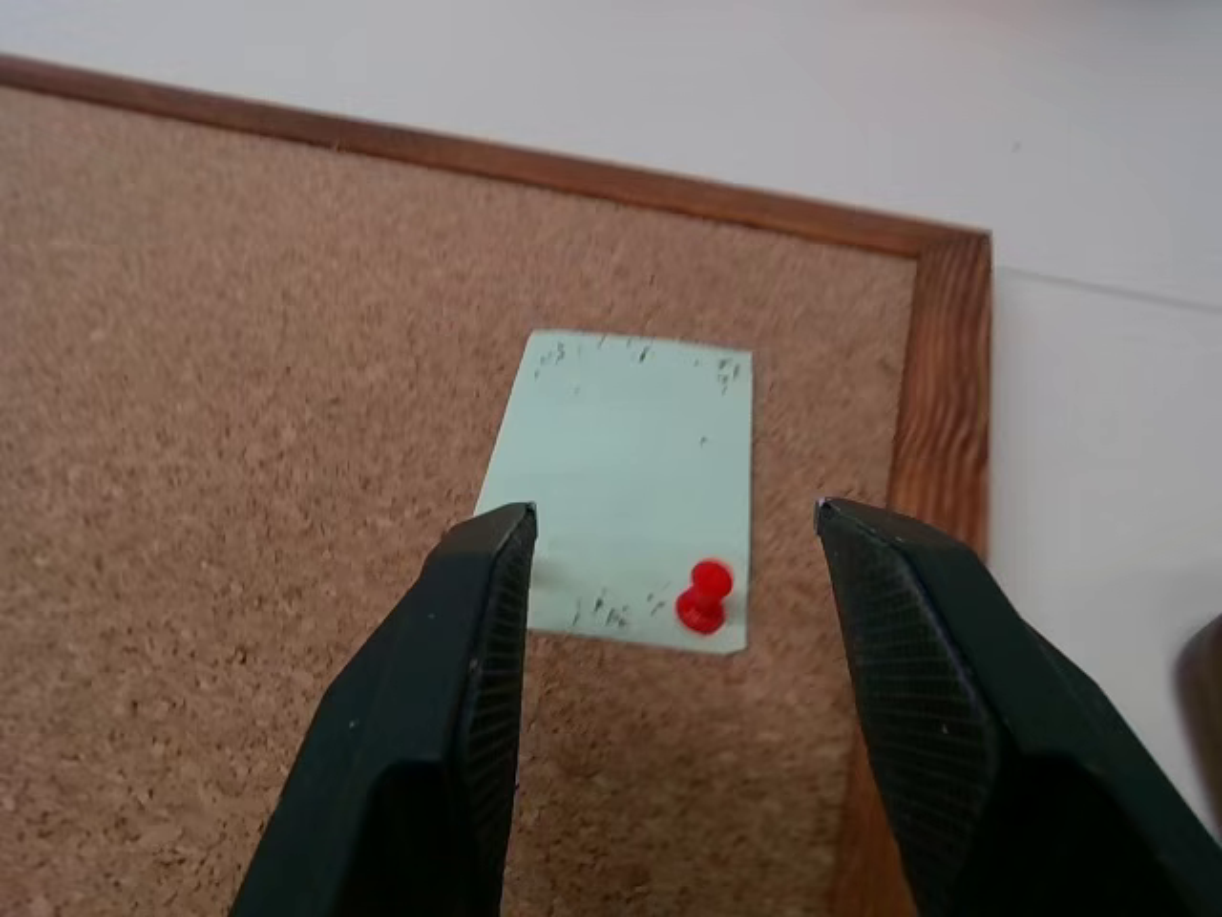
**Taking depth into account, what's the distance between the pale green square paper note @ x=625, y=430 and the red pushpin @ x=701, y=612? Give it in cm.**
Approximately 4.4cm.

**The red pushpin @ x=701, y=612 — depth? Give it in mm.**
Approximately 126mm.

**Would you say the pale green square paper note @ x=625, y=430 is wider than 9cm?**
No.

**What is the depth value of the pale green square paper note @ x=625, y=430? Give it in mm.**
Approximately 155mm.

